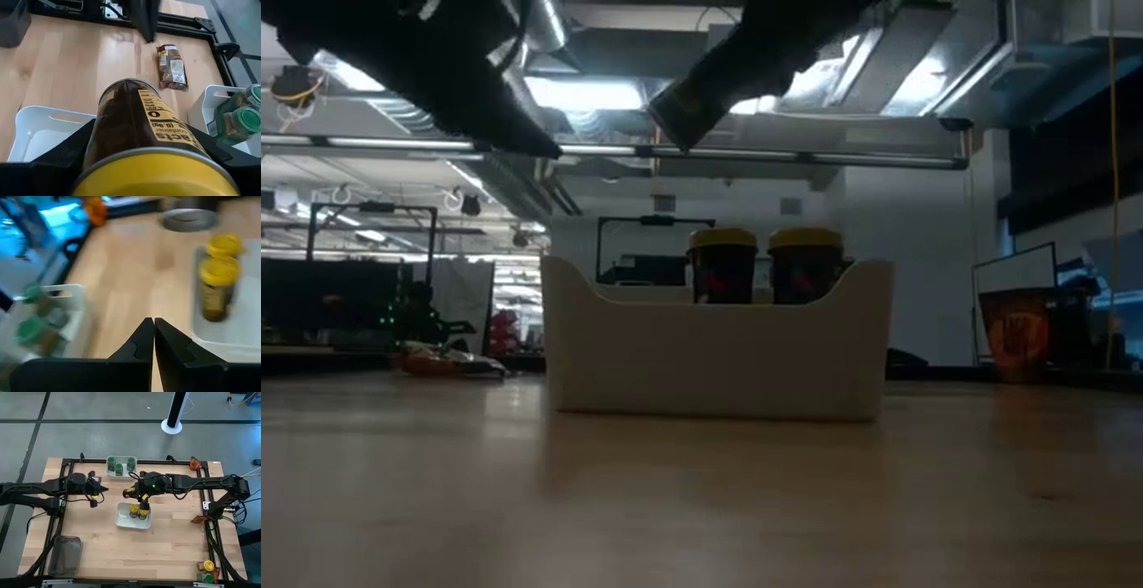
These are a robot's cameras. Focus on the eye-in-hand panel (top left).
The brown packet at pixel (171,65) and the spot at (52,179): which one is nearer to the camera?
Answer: The spot at (52,179)
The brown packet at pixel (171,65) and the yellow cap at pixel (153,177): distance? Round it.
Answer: About 43 cm
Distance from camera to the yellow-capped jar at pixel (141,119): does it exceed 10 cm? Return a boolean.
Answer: False
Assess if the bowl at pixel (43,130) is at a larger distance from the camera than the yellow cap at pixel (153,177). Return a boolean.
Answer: True
